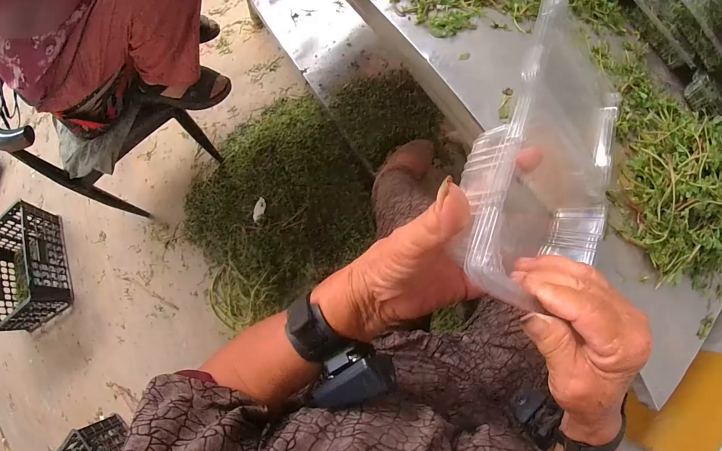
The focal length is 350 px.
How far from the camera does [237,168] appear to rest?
100.9 centimetres

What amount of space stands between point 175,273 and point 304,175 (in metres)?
0.52

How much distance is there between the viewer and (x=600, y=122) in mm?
235

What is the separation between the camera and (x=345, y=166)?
3.011 feet

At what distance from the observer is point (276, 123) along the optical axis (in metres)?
0.99

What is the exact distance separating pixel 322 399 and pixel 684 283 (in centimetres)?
39.4

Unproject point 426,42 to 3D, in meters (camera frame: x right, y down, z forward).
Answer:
(0.054, -0.172, 0.288)

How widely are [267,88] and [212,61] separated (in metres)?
0.29

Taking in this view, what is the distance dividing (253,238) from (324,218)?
21.3 cm

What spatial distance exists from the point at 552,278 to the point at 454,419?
0.723ft

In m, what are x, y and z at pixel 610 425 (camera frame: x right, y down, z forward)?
(0.166, 0.142, 0.164)

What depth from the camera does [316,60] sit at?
0.93 meters

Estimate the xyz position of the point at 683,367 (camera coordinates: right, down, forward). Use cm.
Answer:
(35.4, 16.4, 23.8)

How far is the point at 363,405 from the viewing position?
0.26 m

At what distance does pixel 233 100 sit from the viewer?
43.05 inches

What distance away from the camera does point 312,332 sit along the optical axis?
0.23 meters

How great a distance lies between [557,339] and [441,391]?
0.22 meters

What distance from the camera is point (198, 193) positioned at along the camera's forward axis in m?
1.00
